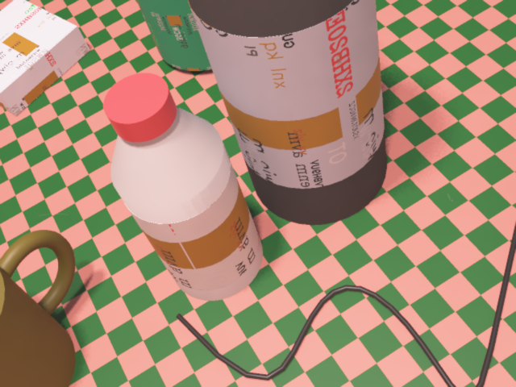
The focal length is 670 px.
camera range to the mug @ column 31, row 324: 35.0 cm.
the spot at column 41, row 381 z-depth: 36.2 cm.
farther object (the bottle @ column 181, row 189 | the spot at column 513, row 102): The spot at column 513, row 102.
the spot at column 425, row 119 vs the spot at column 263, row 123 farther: The spot at column 425, row 119.
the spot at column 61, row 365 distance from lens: 37.8 cm.
